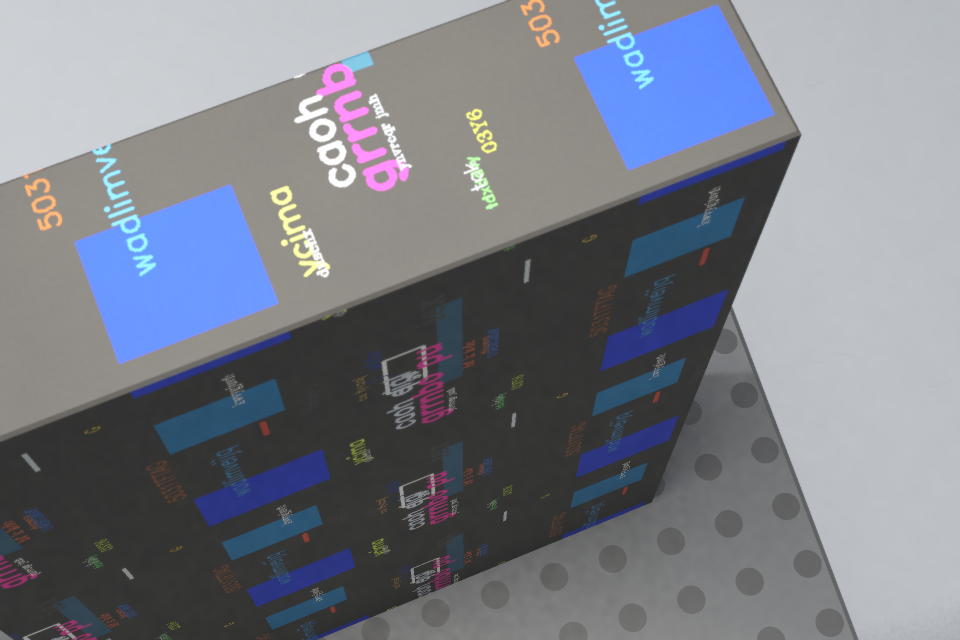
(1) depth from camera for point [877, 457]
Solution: Point [877, 457] sits about 137.0 centimetres away.
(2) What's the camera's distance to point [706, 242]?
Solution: Roughly 38.0 centimetres.
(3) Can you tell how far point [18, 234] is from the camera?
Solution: It's 33.4 centimetres away.
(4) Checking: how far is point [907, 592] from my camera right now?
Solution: Estimated at 133.4 centimetres.
